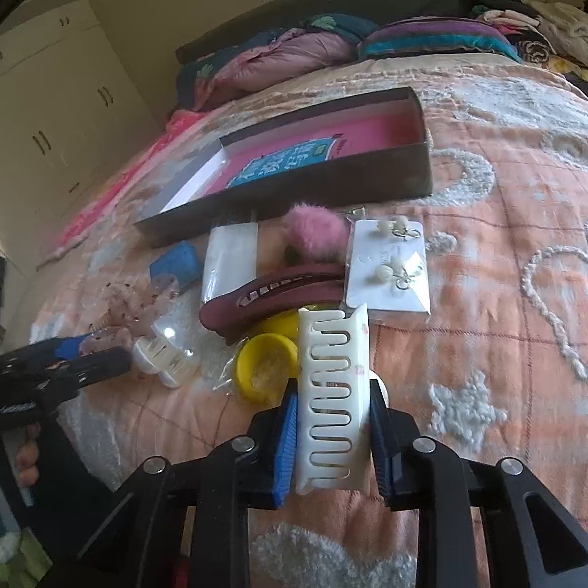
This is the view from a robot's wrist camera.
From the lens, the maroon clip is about 154 mm away.
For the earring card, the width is 41 mm.
